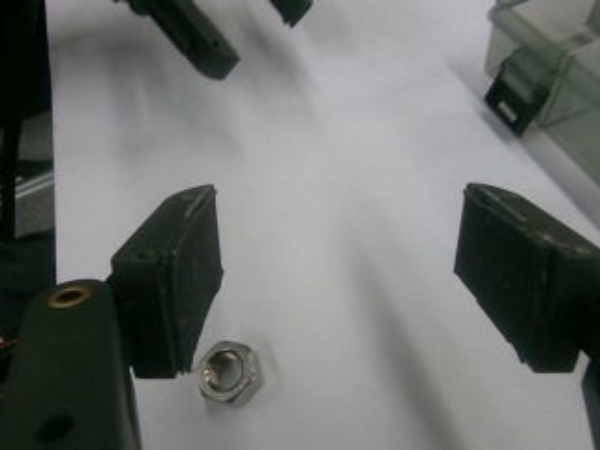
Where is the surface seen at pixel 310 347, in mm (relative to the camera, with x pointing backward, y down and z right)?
(-159, 48, 4)

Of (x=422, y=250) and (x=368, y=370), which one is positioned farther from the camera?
(x=422, y=250)

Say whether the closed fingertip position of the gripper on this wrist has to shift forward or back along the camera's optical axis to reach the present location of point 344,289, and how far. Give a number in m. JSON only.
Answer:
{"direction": "forward", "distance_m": 0.057}

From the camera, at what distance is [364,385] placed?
0.486 feet

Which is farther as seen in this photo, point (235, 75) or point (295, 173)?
point (235, 75)

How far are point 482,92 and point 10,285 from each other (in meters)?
0.276

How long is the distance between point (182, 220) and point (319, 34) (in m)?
0.219

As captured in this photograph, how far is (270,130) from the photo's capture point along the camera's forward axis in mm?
226

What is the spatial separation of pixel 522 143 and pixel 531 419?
12.1cm

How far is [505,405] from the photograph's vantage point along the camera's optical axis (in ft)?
0.446

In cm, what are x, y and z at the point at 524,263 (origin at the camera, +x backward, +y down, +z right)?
(-7.7, 0.7, 4.3)

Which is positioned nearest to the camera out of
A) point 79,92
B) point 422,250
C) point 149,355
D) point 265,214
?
point 149,355

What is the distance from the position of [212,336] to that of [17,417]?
0.399ft

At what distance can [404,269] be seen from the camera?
0.168 metres

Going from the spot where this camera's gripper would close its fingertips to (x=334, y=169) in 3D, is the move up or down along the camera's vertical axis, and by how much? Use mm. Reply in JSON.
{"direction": "up", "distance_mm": 34}

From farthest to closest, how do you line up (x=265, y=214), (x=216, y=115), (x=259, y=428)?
(x=216, y=115) > (x=265, y=214) > (x=259, y=428)

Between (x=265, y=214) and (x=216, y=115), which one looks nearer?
(x=265, y=214)

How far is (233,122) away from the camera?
0.235m

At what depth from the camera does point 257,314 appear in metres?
0.171

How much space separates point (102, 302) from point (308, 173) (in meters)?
0.146

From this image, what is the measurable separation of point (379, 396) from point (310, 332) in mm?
35

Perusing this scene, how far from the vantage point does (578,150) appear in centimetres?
17.1

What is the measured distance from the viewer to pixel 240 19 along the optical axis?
0.290m

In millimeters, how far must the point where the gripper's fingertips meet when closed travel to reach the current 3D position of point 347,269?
63

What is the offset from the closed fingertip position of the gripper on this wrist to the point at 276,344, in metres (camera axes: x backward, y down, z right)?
(-0.050, 0.041, -0.021)

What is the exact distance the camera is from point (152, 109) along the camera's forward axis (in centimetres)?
25.5

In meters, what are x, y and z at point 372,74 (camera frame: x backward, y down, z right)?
(-0.234, -0.087, 0.042)
